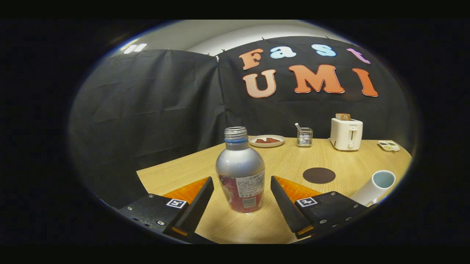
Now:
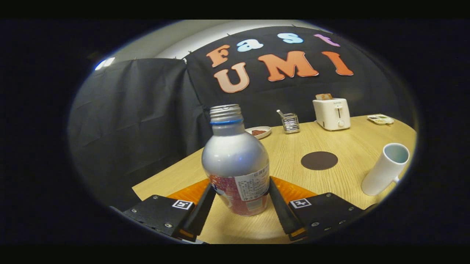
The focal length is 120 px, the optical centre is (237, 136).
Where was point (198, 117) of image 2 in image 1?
[218, 115]
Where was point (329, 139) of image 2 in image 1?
[334, 158]
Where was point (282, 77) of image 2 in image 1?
[309, 90]
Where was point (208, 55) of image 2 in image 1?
[240, 56]
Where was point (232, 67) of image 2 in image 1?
[262, 73]
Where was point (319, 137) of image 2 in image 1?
[327, 154]
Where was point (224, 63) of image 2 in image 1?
[255, 67]
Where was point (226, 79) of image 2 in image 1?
[254, 83]
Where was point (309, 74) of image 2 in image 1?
[335, 91]
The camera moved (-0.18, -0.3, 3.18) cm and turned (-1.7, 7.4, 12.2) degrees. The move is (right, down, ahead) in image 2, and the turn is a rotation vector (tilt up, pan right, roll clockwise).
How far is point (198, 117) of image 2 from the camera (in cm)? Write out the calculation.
In image 1: (218, 115)
Lens distortion: small
Without the rotation = (218, 115) rotated by (1.7, -7.4, -12.2) degrees = (197, 117)
Disparity in x = 197 - 198 = -1 px, too small to triangulate
Estimated depth ≈ 124.0 cm
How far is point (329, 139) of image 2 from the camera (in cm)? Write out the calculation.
In image 1: (334, 158)
Lens distortion: too large to triangulate
Estimated depth ≈ 35.3 cm
